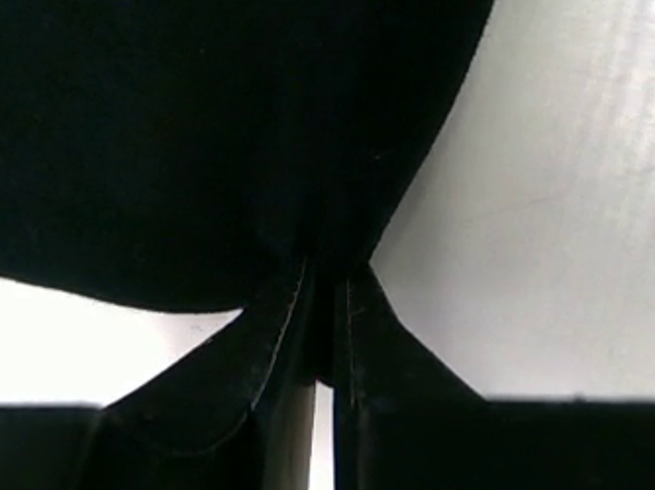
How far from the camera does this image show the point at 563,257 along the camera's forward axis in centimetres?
14.2

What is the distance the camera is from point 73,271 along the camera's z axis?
158 millimetres

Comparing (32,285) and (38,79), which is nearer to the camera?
(38,79)

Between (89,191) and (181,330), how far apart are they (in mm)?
37

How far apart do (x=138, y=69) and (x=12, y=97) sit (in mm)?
26

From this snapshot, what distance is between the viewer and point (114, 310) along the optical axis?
167 mm

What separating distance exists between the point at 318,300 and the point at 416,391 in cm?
5.9

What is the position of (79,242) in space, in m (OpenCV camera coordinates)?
(-0.049, -0.001, 0.154)

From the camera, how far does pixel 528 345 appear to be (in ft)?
0.50

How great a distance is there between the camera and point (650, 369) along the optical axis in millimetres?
149

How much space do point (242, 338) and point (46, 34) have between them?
0.233 feet

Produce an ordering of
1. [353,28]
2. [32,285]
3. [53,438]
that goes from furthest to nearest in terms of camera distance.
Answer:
[32,285], [353,28], [53,438]

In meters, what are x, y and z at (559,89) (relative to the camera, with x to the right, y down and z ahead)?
(0.040, -0.027, 0.128)

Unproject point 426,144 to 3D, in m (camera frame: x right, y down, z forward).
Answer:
(0.018, -0.018, 0.135)

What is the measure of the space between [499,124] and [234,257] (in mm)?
57

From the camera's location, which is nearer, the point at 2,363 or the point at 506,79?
the point at 506,79

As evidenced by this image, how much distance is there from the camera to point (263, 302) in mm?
118

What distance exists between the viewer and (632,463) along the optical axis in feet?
0.10

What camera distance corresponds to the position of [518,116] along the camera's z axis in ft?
0.43

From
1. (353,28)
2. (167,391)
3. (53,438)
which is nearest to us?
(53,438)

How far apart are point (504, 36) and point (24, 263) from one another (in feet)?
0.34

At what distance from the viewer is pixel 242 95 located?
13.4 cm

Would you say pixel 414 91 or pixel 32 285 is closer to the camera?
pixel 414 91
